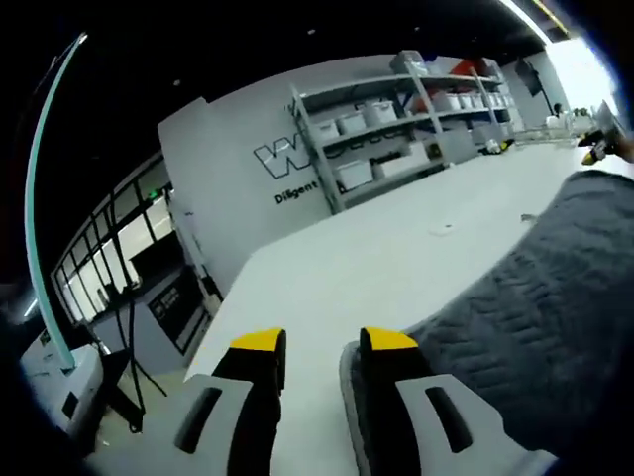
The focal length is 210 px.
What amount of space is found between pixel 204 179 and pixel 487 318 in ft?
8.79

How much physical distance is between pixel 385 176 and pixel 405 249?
205.0 cm

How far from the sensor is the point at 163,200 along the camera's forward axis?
8.513 ft

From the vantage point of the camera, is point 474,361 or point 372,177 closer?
point 474,361

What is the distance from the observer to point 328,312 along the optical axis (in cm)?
26.0

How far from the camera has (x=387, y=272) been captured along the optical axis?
0.30 metres

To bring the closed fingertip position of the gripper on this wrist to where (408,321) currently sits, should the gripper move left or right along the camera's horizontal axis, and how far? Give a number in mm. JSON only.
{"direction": "right", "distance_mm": 89}

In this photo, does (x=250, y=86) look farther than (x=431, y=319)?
Yes

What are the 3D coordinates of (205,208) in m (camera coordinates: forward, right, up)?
(2.215, -1.380, 0.338)

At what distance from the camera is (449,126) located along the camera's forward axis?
8.781 ft

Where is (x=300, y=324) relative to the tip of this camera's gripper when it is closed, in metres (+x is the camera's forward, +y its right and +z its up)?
(0.133, -0.025, -0.064)

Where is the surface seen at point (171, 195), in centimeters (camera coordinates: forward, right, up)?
(188.4, -167.4, 46.1)

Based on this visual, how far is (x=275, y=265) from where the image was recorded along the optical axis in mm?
567

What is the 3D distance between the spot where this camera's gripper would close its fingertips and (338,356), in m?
0.09

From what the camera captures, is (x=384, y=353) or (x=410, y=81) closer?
(x=384, y=353)

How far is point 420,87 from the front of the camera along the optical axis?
1.85 m

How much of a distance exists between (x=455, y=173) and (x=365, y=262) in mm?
758

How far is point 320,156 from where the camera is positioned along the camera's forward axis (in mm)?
1853

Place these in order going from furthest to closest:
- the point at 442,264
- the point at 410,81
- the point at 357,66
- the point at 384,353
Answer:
the point at 357,66 > the point at 410,81 > the point at 442,264 > the point at 384,353

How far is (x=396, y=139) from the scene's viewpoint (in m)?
2.57

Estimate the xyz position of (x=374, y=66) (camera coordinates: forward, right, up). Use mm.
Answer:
(2369, 819, 2612)

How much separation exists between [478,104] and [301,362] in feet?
12.55

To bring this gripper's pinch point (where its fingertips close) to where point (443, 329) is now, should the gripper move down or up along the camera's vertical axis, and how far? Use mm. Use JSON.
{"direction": "down", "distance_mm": 28}

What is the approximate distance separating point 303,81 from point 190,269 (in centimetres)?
274.4

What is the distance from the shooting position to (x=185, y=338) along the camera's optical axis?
153.8 cm

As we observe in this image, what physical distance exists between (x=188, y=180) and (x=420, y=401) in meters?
2.73

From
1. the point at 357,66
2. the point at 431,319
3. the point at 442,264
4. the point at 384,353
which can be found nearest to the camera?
the point at 384,353
